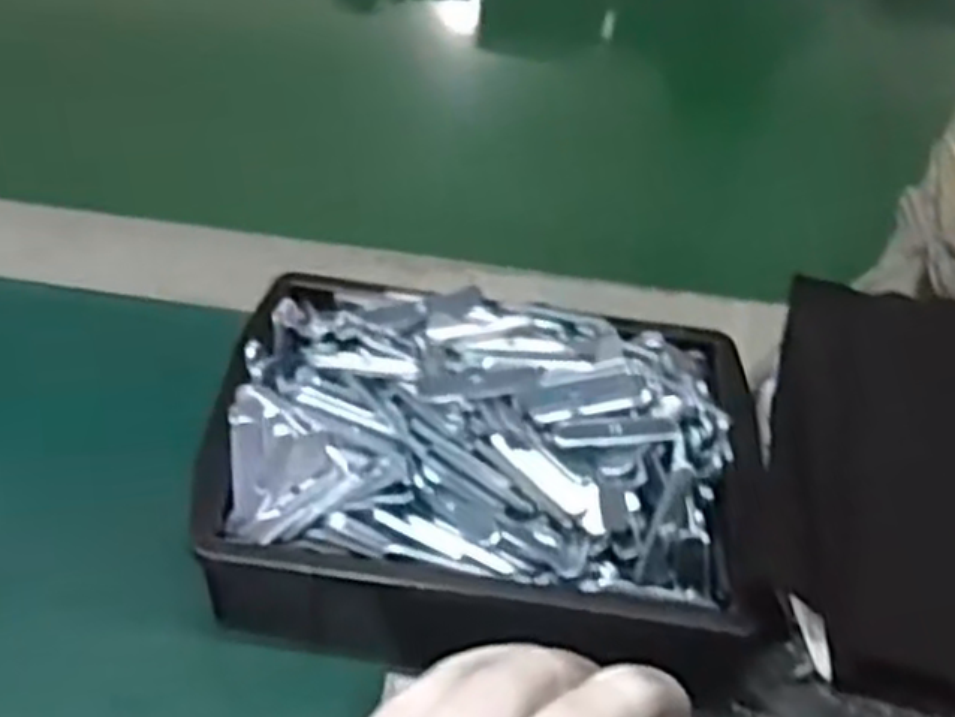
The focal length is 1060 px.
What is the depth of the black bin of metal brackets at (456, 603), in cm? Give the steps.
Opposite edges: (192, 469), (764, 548)
True size ≈ 22.3 cm
Apparent size = √((764 − 192)² + (548 − 469)²) = 577 px
Distance = focal length × true size / apparent size = 1060 × 22.3 / 577 = 41.0 cm
